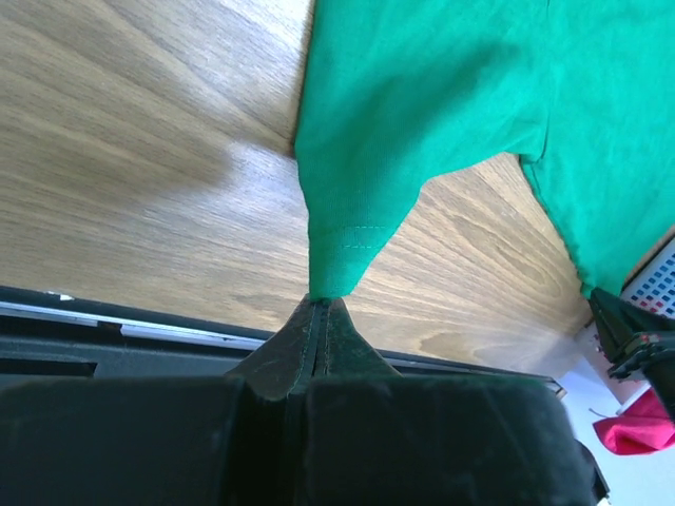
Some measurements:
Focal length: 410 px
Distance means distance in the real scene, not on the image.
From the spot at pixel [477, 226] to the spot at pixel [451, 26] it is 137 millimeters.
From the spot at pixel [262, 30] to the spot at pixel [471, 164] it is 137 millimeters.
From the spot at pixel [466, 151] to the spot at pixel [526, 167] it is 70 millimeters.
From the viewpoint of this photo, the spot at pixel [471, 164] is 226 millimeters away.
The distance between the lens and the spot at pixel [83, 275] is 154 millimeters.
The photo places the spot at pixel [262, 30] at a depth of 133 millimeters.
The camera is separated from the spot at pixel [526, 167] by 260 millimeters.
